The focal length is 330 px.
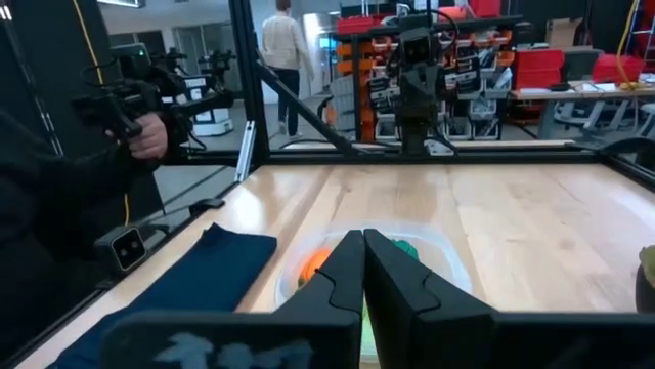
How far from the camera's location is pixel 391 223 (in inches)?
18.85

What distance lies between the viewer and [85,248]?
0.767 metres

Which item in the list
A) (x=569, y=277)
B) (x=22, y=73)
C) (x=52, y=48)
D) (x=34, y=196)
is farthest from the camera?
(x=52, y=48)

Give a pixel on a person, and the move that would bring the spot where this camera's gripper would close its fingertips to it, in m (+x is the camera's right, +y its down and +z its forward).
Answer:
(51, 205), offset (-0.607, 0.021, 0.594)

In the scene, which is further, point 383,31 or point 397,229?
point 383,31

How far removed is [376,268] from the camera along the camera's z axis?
82 millimetres

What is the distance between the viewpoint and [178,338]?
3.4 cm

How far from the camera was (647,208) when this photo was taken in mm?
464

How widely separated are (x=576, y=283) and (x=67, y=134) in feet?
8.603

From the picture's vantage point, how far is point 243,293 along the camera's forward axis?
0.356 m

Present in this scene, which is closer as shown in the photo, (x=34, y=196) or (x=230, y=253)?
(x=230, y=253)

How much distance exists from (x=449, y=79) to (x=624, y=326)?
0.585 m

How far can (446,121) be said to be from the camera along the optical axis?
2.338 m

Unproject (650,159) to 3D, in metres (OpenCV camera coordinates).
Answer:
(0.608, -0.052, 0.618)

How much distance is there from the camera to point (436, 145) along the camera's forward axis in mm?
727

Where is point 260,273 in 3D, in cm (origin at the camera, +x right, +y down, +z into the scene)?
(-8.1, 10.3, 39.4)

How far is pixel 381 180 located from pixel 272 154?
0.960 ft

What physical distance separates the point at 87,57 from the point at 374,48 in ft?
6.524
